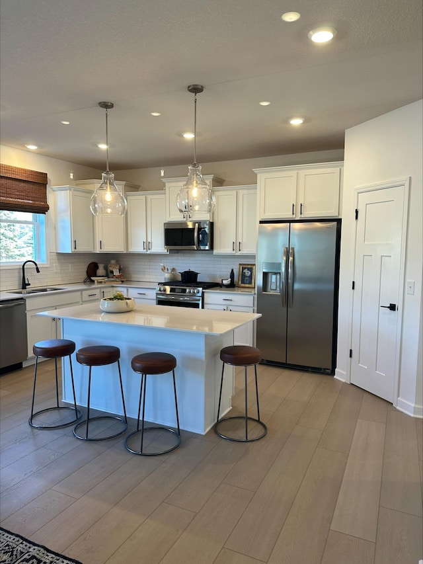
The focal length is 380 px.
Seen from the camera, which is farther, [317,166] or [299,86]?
[317,166]

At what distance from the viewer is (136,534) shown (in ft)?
6.53

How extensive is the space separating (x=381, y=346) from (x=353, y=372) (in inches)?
21.7

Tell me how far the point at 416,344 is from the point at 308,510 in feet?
6.38

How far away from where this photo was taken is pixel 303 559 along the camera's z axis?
1.84 meters

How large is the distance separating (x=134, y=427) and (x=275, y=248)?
2.66 metres

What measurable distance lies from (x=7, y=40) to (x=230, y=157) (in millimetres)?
3540

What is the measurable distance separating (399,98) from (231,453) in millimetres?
3243

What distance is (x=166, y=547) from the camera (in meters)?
1.91

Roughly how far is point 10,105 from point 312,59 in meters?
2.70

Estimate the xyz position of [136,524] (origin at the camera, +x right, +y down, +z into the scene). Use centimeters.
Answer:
(-41, 132, 206)

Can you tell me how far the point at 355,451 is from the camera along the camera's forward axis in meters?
2.83

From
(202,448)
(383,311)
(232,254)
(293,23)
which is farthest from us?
(232,254)

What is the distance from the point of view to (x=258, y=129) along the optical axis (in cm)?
416

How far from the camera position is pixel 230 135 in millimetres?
4410

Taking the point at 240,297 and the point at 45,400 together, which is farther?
the point at 240,297

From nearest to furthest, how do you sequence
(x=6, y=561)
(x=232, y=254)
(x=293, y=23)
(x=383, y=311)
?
(x=6, y=561)
(x=293, y=23)
(x=383, y=311)
(x=232, y=254)

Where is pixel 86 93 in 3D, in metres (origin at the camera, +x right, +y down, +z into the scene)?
(-1.05, -1.58, 3.18)

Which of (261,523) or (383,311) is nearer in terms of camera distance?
(261,523)

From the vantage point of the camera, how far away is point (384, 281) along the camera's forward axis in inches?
146

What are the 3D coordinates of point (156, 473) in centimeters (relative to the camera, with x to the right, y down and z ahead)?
(-37, 128, 254)

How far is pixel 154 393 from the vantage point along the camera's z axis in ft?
10.6

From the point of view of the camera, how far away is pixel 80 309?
367 centimetres
